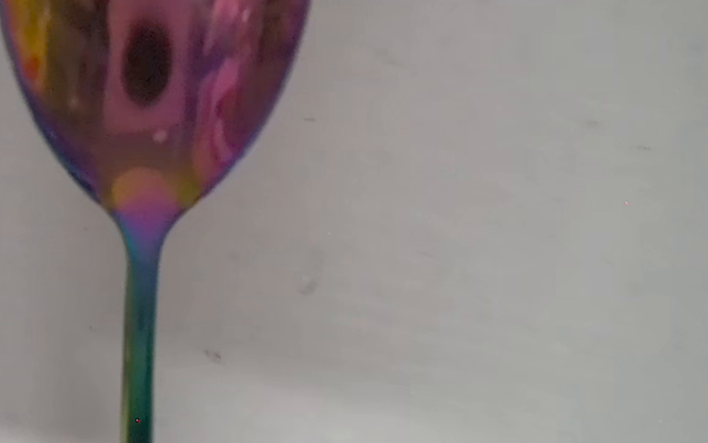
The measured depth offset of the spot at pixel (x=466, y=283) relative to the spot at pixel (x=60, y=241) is 2.5 centimetres.
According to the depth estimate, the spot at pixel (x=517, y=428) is 13.7 centimetres from the camera.
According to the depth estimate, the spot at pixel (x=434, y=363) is 13.1 centimetres from the camera.
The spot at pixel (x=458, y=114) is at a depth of 13.1 centimetres.
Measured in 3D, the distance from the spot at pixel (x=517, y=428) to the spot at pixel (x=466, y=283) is 3.0 centimetres.
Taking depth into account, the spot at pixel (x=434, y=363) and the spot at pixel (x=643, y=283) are 4.2 centimetres apart.
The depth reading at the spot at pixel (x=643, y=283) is 14.4 centimetres.
